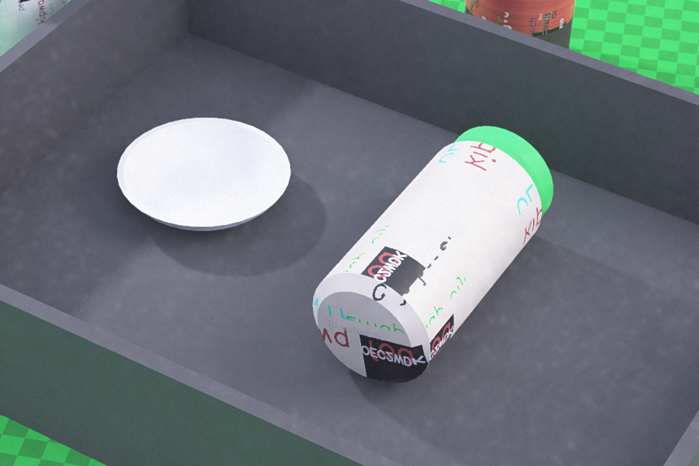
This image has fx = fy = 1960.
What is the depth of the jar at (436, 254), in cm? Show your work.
True size ≈ 6.0 cm
Opposite edges: (384, 212), (485, 293)
Apparent size = √((485 - 384)² + (293 - 212)²) = 129 px
Distance = focal length · true size / apparent size = 1960 · 6.0 / 129 = 91.2 cm
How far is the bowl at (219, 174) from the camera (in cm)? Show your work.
True size ≈ 8.7 cm
Opposite edges: (117, 174), (290, 174)
Apparent size = 290 - 117 = 173 px
Distance = focal length · true size / apparent size = 1960 · 8.7 / 173 = 98.6 cm
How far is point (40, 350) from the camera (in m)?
0.847
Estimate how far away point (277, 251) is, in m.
0.979
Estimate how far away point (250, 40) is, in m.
1.096
